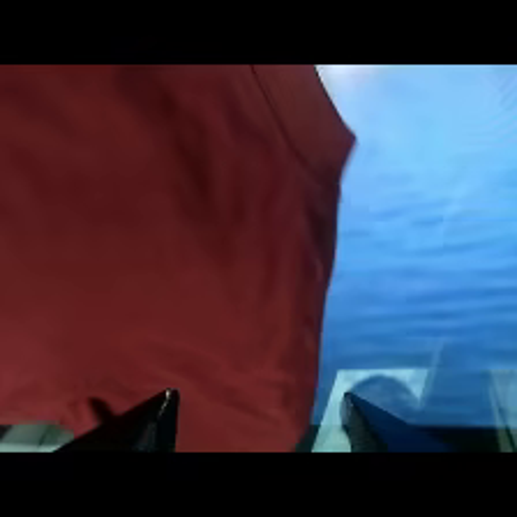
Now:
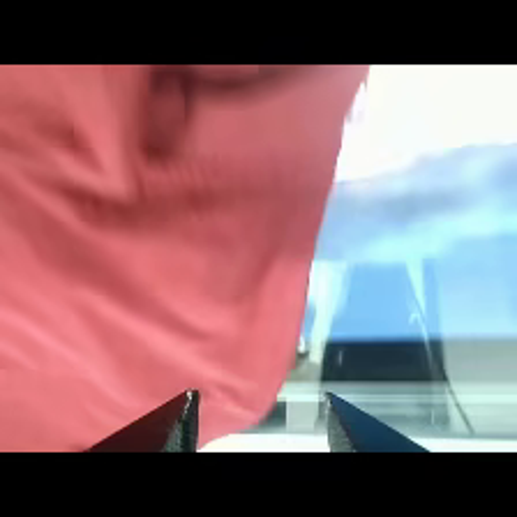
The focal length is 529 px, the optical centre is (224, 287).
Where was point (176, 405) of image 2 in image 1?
on the gripper
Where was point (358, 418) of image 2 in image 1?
on the gripper
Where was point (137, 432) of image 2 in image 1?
on the gripper
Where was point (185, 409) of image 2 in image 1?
on the gripper
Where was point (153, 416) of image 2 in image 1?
on the gripper
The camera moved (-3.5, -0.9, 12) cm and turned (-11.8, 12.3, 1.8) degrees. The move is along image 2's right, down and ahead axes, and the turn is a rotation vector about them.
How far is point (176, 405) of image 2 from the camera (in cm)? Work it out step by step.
Same point in image 1: it moves with the camera, so can't triangulate
Depth by eye ≈ 17.5 cm
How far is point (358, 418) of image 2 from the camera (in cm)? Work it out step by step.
Same point in image 1: it moves with the camera, so can't triangulate
Depth by eye ≈ 16.2 cm
